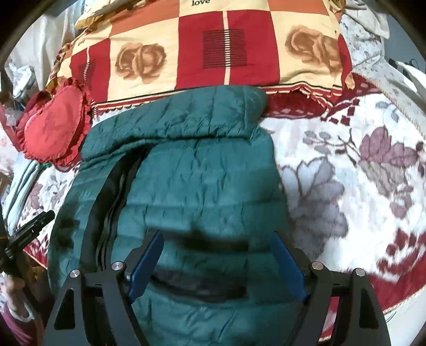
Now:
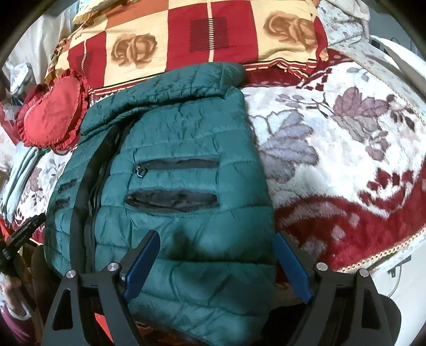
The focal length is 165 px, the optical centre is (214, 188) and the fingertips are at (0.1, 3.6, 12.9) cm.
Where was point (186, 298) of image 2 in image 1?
out of view
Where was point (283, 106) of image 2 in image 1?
[312, 152]
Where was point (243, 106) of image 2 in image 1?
[272, 158]
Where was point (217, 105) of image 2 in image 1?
[242, 154]
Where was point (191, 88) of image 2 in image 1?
[209, 126]
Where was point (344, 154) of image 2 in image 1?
[370, 216]
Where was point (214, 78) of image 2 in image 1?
[236, 114]
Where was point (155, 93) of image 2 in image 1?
[165, 127]
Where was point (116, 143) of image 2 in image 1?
[121, 188]
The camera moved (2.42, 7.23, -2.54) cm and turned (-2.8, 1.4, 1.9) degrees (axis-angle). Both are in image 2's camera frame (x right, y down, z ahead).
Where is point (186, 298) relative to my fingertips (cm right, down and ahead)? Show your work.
In image 1: out of view, so can't triangulate
Depth by eye ≈ 11.8 cm
Right of the camera ≈ -2.4 cm
Down from the camera ≈ 9.5 cm
From the fingertips = (right, down, depth) - fingertips = (-2.4, 9.5, 11.8) - (0.1, 3.6, 12.9) = (-2.5, 5.9, -1.1) cm
If I closed now, would that point be between the fingertips? no
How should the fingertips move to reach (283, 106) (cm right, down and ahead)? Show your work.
In image 1: (312, 152)
Lens distortion: too large to triangulate
Depth by eye ≈ 24.6 cm
Right of the camera ≈ 12.1 cm
Down from the camera ≈ -14.5 cm
From the fingertips = (right, down, depth) - fingertips = (12.1, -14.5, 24.6) - (0.1, 3.6, 12.9) = (12.0, -18.1, 11.7) cm
If I closed now, would that point be between the fingertips? no
